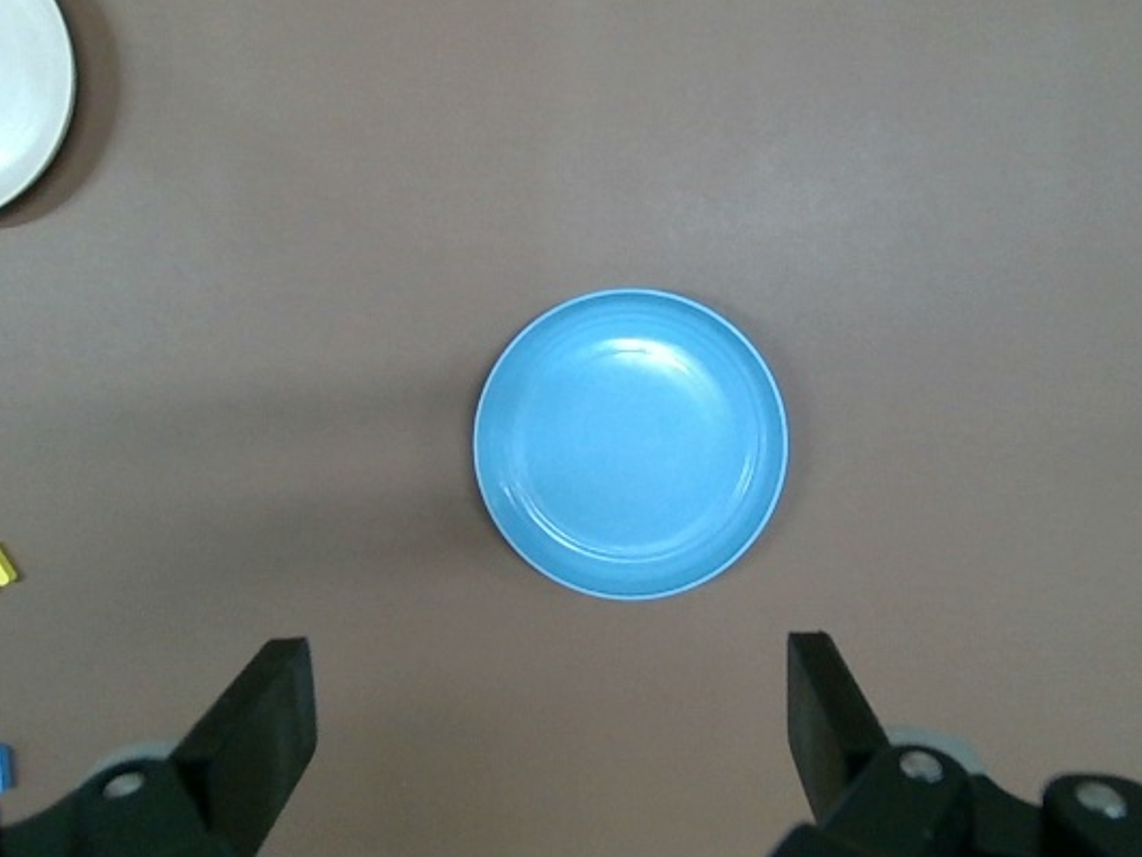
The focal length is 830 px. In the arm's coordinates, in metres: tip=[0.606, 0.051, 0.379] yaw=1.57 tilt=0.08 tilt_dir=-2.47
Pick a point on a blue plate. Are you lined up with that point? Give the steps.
Blue plate: pixel (630, 426)
Going straight down, the gripper lands at: (615, 407)
Offset right in the image ≈ 0.009 m
Offset up in the image ≈ -0.012 m
Image right, in the arm's axes = (cos(yaw), sin(yaw)) = (cos(1.57), sin(1.57)) = (0.001, 1.000)
Image up, in the arm's axes = (-sin(yaw), cos(yaw)) = (-1.000, 0.001)
Move = offset right × image right + offset up × image up = 0.009 × (0.001, 1.000) + (-0.012) × (-1.000, 0.001) = (0.012, 0.009) m
Target = tip + move = (0.606, 0.051) + (0.012, 0.009) = (0.618, 0.060) m
Length of the move = √(0.012² + 0.009²) = 0.015 m
Lined up (within 0.02 m)? 0.015 < 0.02, so yes
